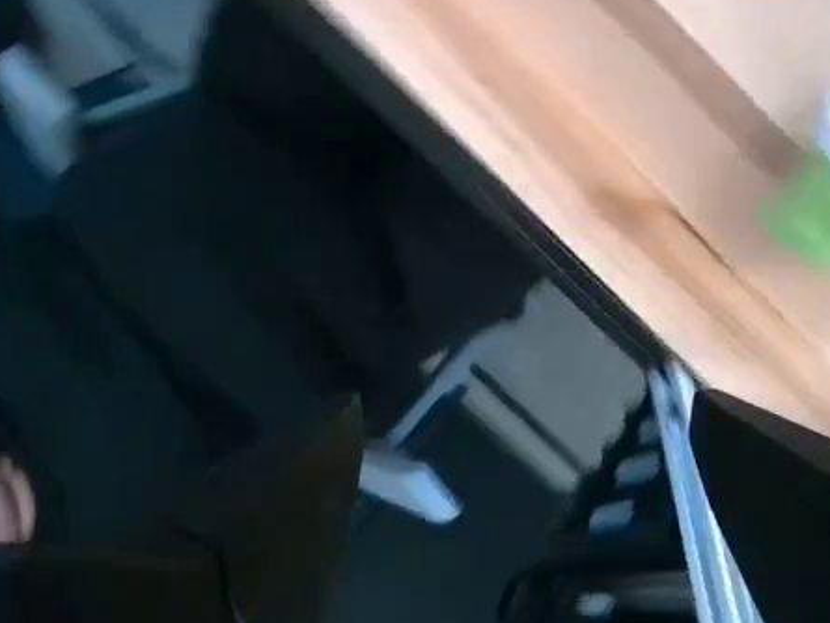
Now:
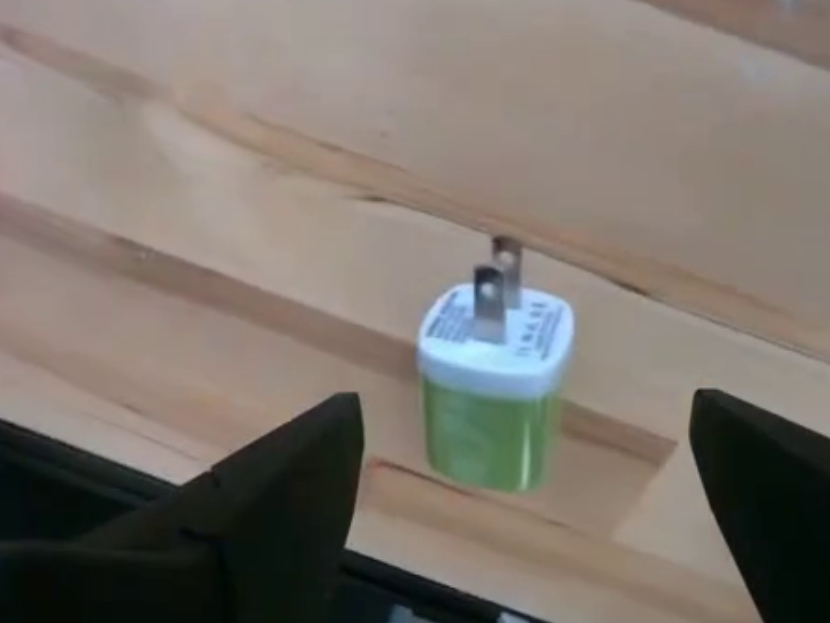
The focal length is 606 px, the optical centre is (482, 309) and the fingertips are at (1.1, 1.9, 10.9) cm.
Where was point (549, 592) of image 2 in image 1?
[729, 365]
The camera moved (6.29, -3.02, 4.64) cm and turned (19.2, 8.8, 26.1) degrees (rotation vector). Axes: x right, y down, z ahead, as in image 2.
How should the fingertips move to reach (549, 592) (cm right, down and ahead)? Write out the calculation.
Match in image 1: (729, 365)
Lens distortion: small
With the camera's turn undone = (729, 365) rotated by (-19.2, -8.8, -26.1) degrees = (684, 469)
Shift in x = 684 - 549 = 135 px
Pixels from centre = 684 - 482 = 202 px
Depth = (focal length * move right - pixels from centre * move ahead) / shift = (606 * 6.29 - 202 * 4.64) / 135 = (3811.74 - 937.28) / 135 = 2874.46 / 135 = 21.3 cm
Right of the camera = (x - centre x) * depth / focal length = (549 - 482) * 21.3 / 606 = 2.4 cm
Down from the camera = (y - centre y) * depth / focal length = (592 - 309) * 21.3 / 606 = 9.9 cm
From the fingertips = (right, down, depth) - fingertips = (2.4, 9.9, 21.3) - (1.1, 1.9, 10.9) = (1.3, 8.0, 10.4) cm
Is that point where the fingertips would close? no
